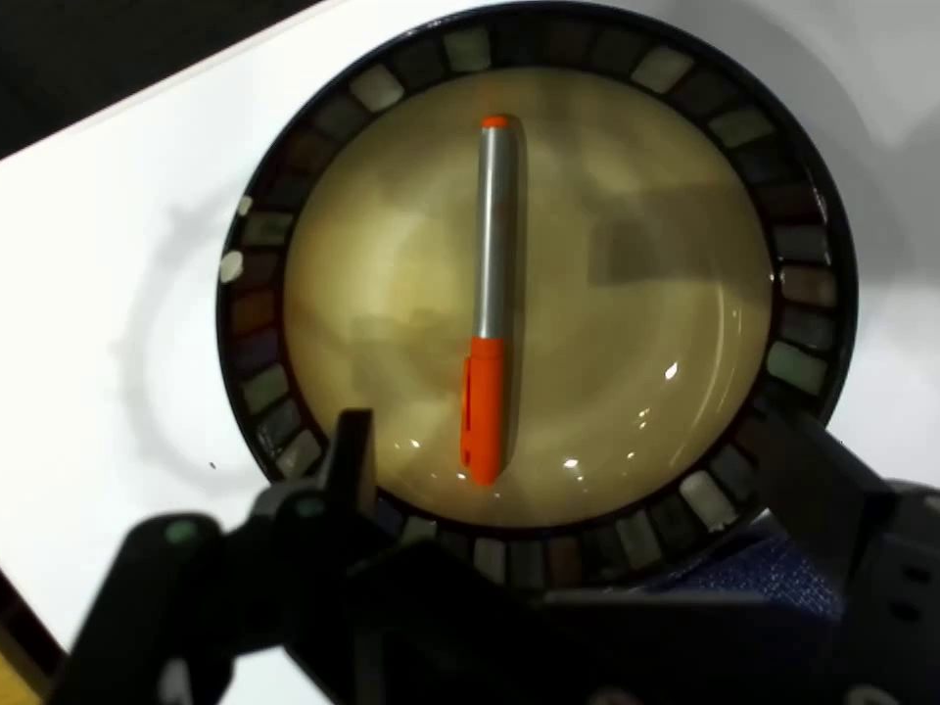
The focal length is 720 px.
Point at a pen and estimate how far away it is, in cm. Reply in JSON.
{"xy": [489, 283], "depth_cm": 26.6}
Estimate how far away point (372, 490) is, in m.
0.140
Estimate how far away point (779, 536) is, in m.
0.308
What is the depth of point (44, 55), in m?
0.882
